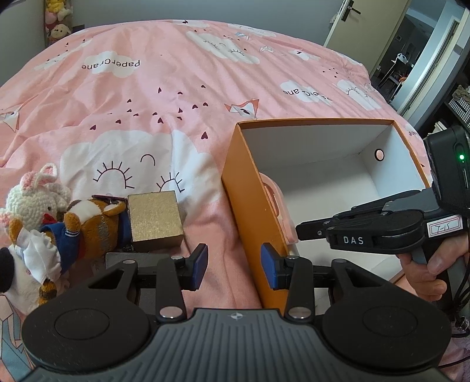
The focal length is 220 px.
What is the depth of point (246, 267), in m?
0.267
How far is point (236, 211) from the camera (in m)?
0.274
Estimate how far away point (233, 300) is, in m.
0.222
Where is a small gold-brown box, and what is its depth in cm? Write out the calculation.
Location: (154, 212)
Opposite edges: (152, 192), (159, 249)
Apparent size = sqrt((159 - 152)^2 + (249 - 192)^2) = 57 px
Actual size ≈ 6.6 cm
Distance = focal length * actual size / apparent size = 220 * 6.6 / 57 = 25.5 cm
